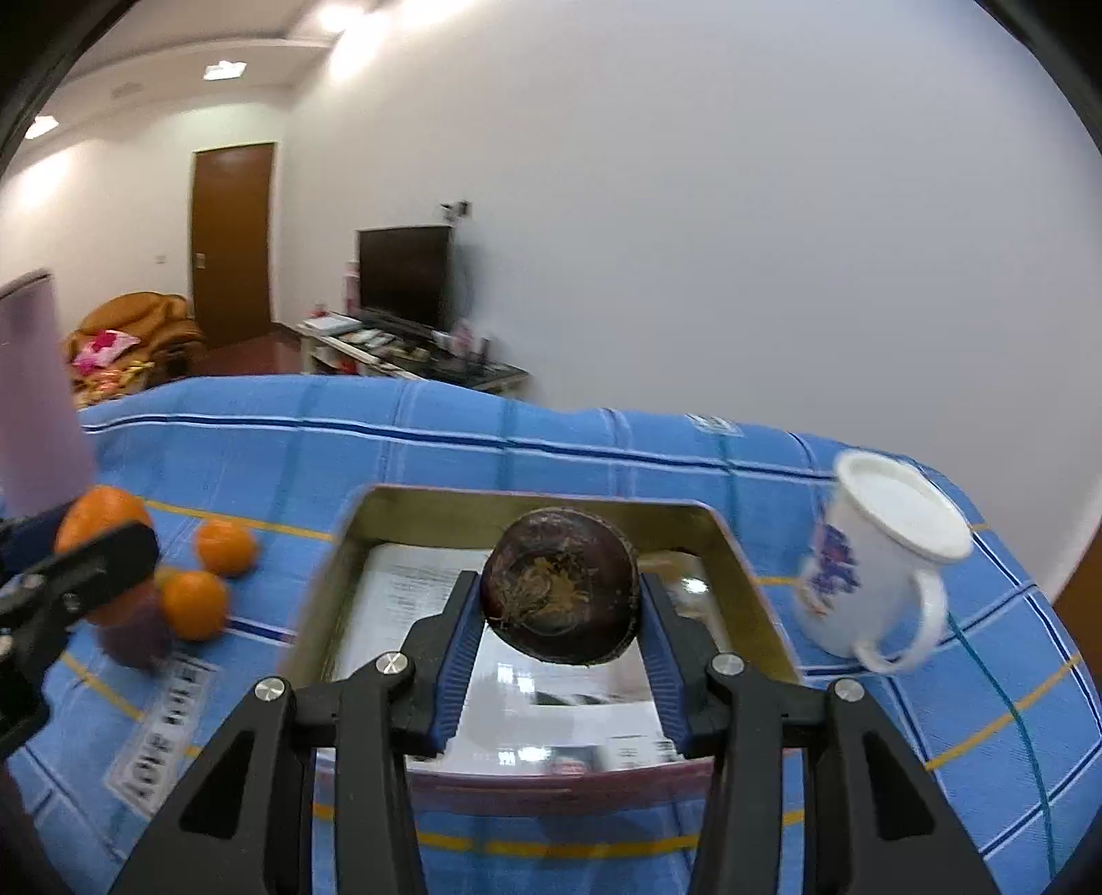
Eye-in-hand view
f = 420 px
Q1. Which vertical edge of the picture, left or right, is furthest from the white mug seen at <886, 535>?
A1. Left.

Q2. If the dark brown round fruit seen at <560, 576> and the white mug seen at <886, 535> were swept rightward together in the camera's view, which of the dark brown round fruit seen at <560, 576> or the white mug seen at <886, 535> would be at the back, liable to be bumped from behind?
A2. The dark brown round fruit.

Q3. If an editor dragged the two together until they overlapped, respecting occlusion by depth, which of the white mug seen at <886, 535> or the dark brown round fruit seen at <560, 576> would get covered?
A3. The white mug.

